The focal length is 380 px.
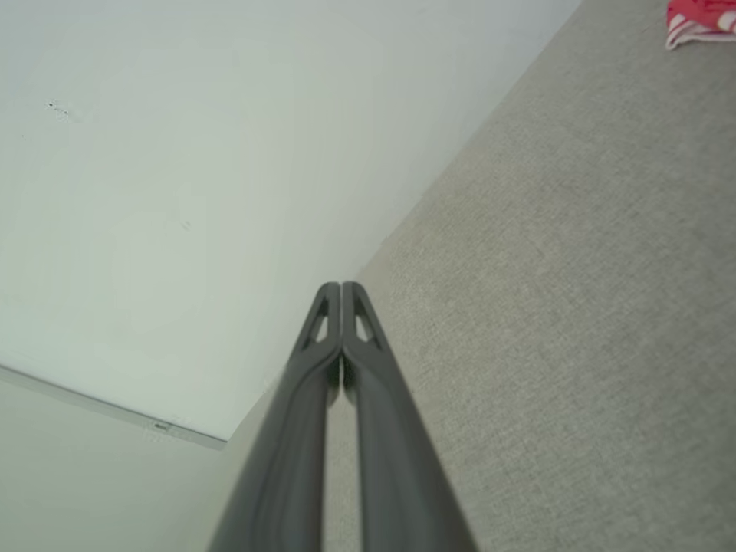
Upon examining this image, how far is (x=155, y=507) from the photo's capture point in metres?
0.901

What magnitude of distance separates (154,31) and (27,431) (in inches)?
38.32

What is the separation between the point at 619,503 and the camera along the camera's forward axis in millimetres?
149

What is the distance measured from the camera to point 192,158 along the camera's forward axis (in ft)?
1.972

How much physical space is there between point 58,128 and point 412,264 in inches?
24.58

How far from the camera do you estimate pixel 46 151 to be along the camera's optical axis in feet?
1.891

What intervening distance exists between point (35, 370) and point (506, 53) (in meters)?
1.263

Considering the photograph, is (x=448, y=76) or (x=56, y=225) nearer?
(x=448, y=76)

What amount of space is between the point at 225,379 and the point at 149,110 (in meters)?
0.645

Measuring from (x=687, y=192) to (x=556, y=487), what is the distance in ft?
0.481

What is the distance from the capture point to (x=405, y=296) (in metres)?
0.349

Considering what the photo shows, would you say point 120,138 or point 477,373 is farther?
point 120,138

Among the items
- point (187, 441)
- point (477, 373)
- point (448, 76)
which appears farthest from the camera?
point (187, 441)

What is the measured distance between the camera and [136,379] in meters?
0.924

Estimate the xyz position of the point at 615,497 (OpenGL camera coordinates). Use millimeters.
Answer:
(97, -87, -151)

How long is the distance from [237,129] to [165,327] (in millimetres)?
498

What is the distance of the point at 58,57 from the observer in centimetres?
49.8

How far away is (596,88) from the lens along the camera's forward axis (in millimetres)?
263

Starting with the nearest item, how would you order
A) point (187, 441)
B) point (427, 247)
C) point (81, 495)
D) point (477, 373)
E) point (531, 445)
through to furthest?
point (531, 445) < point (477, 373) < point (427, 247) < point (81, 495) < point (187, 441)

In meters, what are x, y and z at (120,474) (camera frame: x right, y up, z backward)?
(-0.637, -0.513, -0.902)

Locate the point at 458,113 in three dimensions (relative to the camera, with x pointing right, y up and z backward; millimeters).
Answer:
(138, 249, -581)

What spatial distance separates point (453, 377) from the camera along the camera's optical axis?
9.72 inches

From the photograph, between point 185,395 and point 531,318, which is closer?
point 531,318
